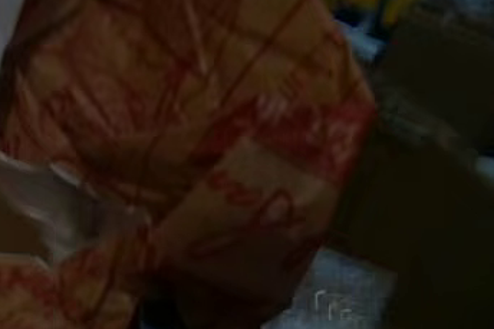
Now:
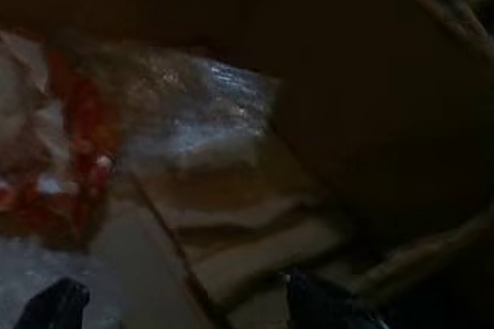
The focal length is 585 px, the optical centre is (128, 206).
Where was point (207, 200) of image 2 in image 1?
out of view
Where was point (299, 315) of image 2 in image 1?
on the gripper
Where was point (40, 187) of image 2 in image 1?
out of view
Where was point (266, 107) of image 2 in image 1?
[381, 304]
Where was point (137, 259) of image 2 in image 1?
out of view
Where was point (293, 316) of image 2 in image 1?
on the gripper
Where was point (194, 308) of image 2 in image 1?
out of view
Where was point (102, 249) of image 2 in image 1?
out of view
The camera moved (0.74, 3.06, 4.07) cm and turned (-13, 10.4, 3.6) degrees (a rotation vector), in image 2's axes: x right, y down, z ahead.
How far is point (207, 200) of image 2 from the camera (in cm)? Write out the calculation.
Match in image 1: out of view, so can't triangulate
Depth: about 38.1 cm
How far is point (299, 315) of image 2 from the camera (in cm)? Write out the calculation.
Match in image 1: it moves with the camera, so can't triangulate
Depth: about 10.1 cm
